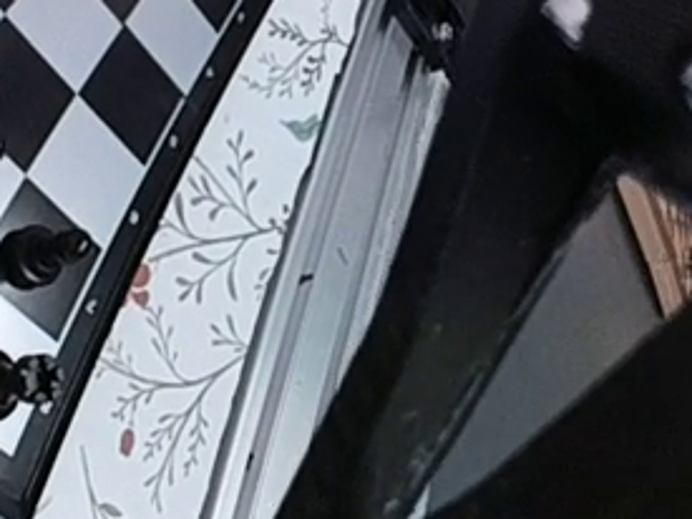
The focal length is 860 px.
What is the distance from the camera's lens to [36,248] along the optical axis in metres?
0.206

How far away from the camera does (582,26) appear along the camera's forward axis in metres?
0.066

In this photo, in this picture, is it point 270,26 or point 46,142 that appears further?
point 270,26

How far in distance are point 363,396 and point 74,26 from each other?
0.642 ft

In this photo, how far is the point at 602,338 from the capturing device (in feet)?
2.095

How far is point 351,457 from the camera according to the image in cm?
7.4

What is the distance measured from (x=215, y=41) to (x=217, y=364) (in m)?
0.110

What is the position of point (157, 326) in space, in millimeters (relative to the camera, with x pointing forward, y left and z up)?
(268, 60, -21)

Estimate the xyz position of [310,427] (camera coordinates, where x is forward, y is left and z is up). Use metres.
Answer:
(0.323, 0.014, -0.064)

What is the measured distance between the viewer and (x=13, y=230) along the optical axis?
20.9cm

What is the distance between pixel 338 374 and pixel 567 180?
275mm

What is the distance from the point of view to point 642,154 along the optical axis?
0.074m

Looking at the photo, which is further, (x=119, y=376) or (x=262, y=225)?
(x=262, y=225)

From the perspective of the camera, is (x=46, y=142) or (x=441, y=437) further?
(x=46, y=142)

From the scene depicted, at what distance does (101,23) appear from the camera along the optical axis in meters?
0.244

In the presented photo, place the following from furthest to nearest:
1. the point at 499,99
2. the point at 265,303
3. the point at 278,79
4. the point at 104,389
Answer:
the point at 278,79
the point at 265,303
the point at 104,389
the point at 499,99

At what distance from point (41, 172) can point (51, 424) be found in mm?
66

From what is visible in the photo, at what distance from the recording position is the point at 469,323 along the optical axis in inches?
2.97

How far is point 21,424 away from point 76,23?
0.114 m

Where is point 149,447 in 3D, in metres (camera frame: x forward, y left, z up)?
(0.256, 0.061, -0.057)

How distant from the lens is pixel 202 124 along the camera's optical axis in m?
0.277

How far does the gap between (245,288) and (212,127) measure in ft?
0.194

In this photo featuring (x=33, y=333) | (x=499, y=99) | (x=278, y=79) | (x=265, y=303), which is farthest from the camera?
(x=278, y=79)
